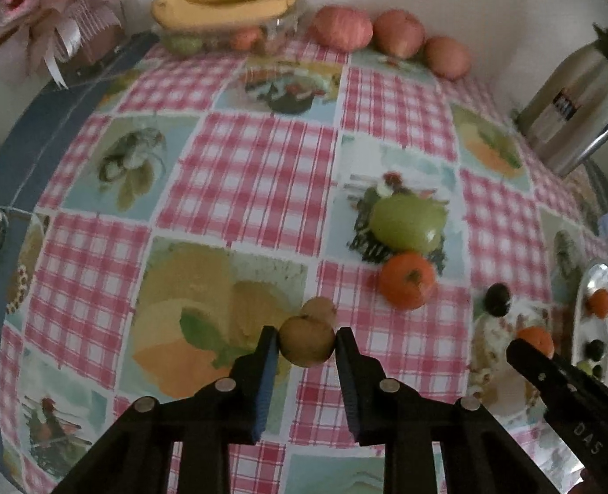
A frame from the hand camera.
Guess how far the small brown fruit near column 307, row 340 is from the lens.
A: 11 centimetres
B: 1 centimetre
C: 2 centimetres
D: 5 centimetres
A: 11 centimetres
Point column 192, row 88 to the small brown fruit near column 307, row 340, how far?
A: 27 centimetres
B: 14 centimetres
A: 27 centimetres
How far off is point column 255, row 310 from whoever took this picture?
A: 17 centimetres
B: 28 centimetres
A: 17 centimetres
need distance point column 289, row 98 to point column 143, row 164
A: 89 centimetres
B: 15 centimetres
C: 27 centimetres
D: 49 centimetres
B: 15 centimetres
camera to point column 420, row 107 distance pls
A: 25 centimetres
B: 16 centimetres
A: 25 centimetres
How much depth separates point column 143, row 164 from point column 289, row 98?
A: 2 centimetres
B: 6 centimetres
C: 4 centimetres
D: 9 centimetres
C: 4 centimetres
